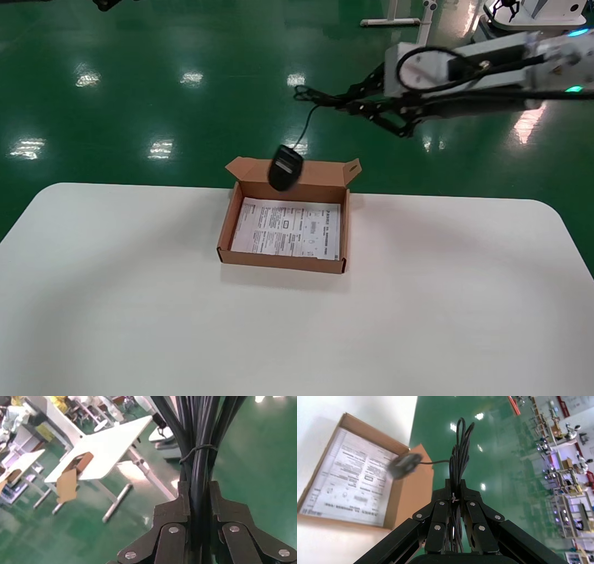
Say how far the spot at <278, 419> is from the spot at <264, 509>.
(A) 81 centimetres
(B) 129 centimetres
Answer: (A) 81 centimetres
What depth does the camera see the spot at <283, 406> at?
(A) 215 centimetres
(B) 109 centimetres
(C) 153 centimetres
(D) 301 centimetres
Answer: (A) 215 centimetres
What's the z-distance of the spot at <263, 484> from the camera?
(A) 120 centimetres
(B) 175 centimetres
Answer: (B) 175 centimetres
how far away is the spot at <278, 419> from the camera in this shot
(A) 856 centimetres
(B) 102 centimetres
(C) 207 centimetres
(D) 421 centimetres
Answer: (C) 207 centimetres
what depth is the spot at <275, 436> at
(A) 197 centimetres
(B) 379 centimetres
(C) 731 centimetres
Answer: (A) 197 centimetres
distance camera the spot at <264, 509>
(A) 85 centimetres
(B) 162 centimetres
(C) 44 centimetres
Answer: (B) 162 centimetres
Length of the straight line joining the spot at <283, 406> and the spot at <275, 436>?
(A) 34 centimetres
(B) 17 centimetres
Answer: (A) 34 centimetres
